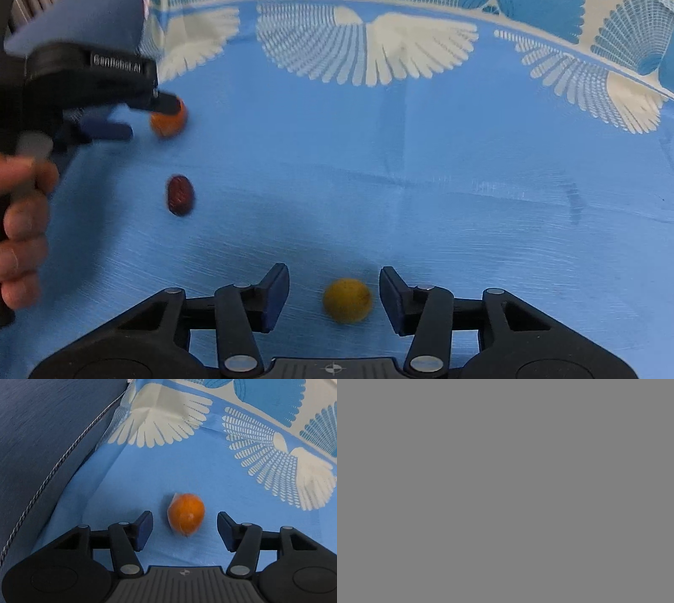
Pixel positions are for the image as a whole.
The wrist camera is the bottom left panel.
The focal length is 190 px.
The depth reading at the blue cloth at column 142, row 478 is 221 millimetres.
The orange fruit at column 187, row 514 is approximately 36 millimetres in width.
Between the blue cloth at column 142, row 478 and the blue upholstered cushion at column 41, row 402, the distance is 143 millimetres.
